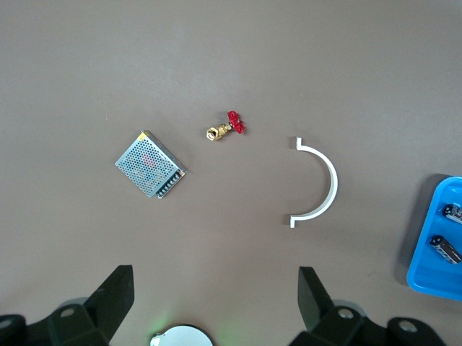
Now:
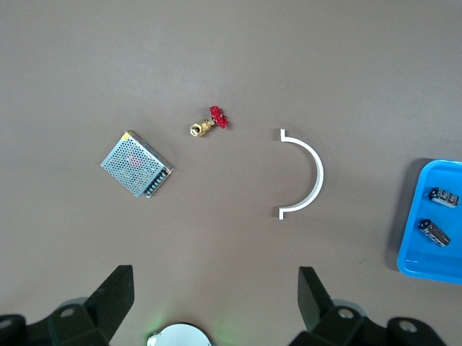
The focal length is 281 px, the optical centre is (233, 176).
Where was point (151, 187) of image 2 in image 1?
[164, 188]
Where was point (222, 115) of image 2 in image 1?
[239, 121]
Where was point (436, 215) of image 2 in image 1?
[449, 231]
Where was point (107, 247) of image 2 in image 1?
[115, 245]
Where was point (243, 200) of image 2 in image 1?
[255, 206]
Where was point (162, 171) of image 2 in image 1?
[176, 173]
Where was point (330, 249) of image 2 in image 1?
[340, 259]
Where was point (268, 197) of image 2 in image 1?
[281, 204]
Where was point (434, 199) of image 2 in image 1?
[448, 215]
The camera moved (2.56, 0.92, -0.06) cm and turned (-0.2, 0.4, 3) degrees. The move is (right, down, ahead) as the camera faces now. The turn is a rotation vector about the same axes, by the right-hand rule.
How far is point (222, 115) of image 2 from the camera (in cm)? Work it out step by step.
Match in image 1: (239, 121)
Lens distortion: small
With the camera's turn undone = (239, 121) rotated by (0.2, -0.4, -3) degrees = (234, 120)
Disparity in x = 234 - 222 = 12 px
Pixels from centre = 234 - 233 = 1 px
Depth = (focal length · move right - pixels from centre · move ahead) / disparity = (281 · 2.56 - 1 · (-0.06)) / 12 = (719.36 - (-0.06)) / 12 = 719.42 / 12 = 60.0 cm
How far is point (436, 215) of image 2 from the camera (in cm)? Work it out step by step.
Match in image 1: (449, 231)
Lens distortion: small
With the camera's turn undone = (449, 231) rotated by (0.2, -0.4, -3) degrees = (448, 218)
Disparity in x = 448 - 436 = 12 px
Pixels from centre = 448 - 233 = 215 px
Depth = (focal length · move right - pixels from centre · move ahead) / disparity = (281 · 2.56 - 215 · (-0.06)) / 12 = (719.36 - (-12.9)) / 12 = 732.26 / 12 = 61.0 cm
